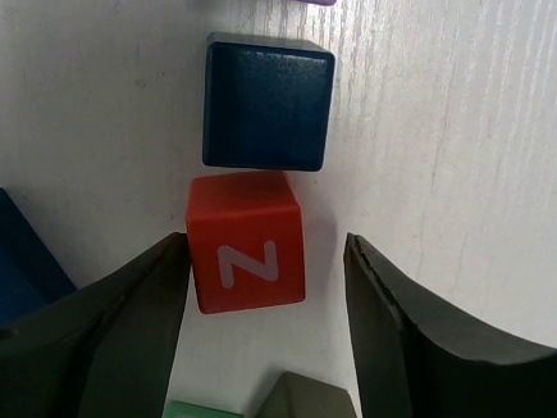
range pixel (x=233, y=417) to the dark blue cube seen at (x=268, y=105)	124 mm
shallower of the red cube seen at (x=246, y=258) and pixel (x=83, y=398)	pixel (x=83, y=398)
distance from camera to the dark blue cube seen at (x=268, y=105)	116 mm
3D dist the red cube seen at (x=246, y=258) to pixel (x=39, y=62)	77 mm
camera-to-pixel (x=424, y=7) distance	140 mm
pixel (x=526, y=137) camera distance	160 mm
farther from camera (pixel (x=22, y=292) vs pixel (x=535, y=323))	pixel (x=535, y=323)
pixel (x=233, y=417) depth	188 mm
